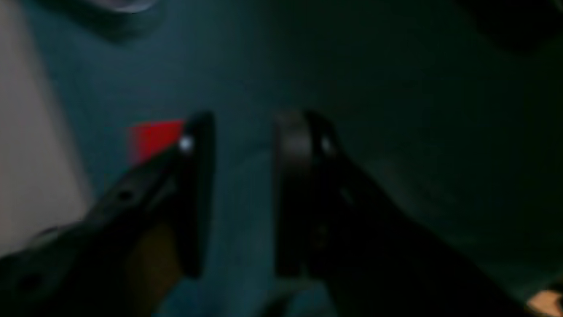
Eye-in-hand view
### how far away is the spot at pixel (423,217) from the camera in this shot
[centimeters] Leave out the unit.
30.6

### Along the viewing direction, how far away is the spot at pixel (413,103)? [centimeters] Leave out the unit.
30.9

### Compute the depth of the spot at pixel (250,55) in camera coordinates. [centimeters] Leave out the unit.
29.3

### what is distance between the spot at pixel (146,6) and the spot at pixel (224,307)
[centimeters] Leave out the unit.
22.5

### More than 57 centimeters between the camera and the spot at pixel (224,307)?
no

